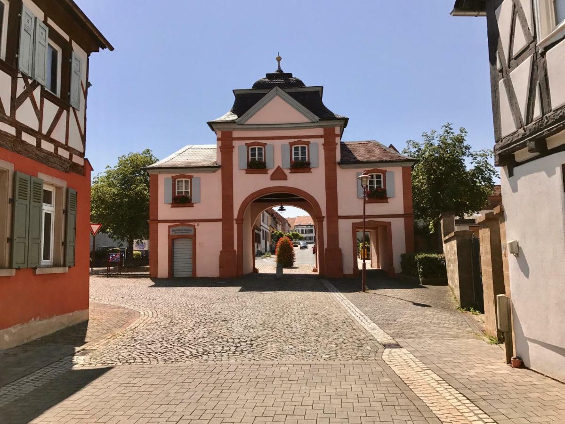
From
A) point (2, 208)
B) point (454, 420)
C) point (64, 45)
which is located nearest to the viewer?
point (454, 420)

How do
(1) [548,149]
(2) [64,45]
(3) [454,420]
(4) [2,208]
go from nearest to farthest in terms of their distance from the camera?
(3) [454,420] < (1) [548,149] < (4) [2,208] < (2) [64,45]

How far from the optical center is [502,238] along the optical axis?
734 cm

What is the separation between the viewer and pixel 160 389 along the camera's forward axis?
5746 millimetres

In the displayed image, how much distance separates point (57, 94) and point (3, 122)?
230cm

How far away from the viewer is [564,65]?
18.3 ft

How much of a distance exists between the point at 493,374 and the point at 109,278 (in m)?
22.1

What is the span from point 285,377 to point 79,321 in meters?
6.39

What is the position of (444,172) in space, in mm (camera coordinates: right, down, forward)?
(9773, -2404, 27703)

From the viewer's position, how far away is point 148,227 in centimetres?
3584

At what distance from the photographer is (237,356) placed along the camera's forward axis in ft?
24.5

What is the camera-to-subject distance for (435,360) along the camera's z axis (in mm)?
7039

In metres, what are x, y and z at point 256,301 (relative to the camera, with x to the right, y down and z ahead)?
(-0.82, 2.81, 14.34)

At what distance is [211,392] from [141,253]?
40394mm

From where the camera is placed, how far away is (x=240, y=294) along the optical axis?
16.4m

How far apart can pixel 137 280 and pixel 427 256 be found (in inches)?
573

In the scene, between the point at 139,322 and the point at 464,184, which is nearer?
the point at 139,322

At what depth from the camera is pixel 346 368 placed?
6.70 metres

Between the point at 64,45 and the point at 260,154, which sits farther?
the point at 260,154

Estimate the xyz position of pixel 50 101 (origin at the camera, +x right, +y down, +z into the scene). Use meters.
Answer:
(-4.81, -2.28, 9.49)

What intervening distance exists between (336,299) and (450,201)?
14.8 meters

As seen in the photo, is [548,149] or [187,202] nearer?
[548,149]

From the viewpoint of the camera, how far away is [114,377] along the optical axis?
6.39 meters
